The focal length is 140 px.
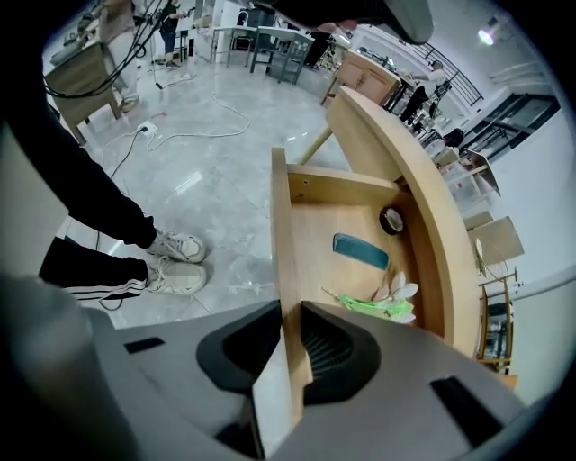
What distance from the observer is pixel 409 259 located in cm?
18.0

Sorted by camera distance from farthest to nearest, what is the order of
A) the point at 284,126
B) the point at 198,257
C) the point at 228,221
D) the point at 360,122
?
the point at 284,126
the point at 228,221
the point at 198,257
the point at 360,122

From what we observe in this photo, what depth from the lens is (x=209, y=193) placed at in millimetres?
522

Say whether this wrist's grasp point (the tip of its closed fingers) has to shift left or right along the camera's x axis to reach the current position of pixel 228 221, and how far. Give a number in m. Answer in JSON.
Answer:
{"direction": "left", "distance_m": 0.236}

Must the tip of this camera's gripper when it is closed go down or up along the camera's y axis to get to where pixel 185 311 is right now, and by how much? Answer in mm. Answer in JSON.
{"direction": "down", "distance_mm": 215}

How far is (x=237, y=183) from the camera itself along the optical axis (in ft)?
1.90

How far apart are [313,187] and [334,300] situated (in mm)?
134

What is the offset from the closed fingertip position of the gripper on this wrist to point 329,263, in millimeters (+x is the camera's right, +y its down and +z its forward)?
(54, -17, 48)

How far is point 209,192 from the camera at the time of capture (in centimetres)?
52.4

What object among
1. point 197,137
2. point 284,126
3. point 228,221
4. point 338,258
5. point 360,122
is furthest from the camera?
point 284,126

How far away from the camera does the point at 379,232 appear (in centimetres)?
18.1

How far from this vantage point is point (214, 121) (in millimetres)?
691

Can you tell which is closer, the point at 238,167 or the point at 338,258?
the point at 338,258

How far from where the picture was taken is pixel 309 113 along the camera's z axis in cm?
109.7

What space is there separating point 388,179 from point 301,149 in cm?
74.0

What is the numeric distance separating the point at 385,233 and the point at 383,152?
0.19 metres

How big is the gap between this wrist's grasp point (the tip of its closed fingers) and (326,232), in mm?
93

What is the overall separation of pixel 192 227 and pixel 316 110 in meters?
1.67

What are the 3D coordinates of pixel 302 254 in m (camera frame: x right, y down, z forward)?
(0.015, 0.024, 0.152)

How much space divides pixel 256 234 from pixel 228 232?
10.8 centimetres

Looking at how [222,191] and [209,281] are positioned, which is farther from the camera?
[222,191]

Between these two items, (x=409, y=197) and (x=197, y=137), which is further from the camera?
(x=197, y=137)

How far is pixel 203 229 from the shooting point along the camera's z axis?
0.47 m

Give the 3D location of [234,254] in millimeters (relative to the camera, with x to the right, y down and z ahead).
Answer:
(-203, 78, 475)

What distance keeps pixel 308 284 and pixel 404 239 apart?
18.4cm

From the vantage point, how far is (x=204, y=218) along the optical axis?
483 millimetres

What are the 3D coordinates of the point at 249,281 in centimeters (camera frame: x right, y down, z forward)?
(-14.3, 17.2, 45.9)
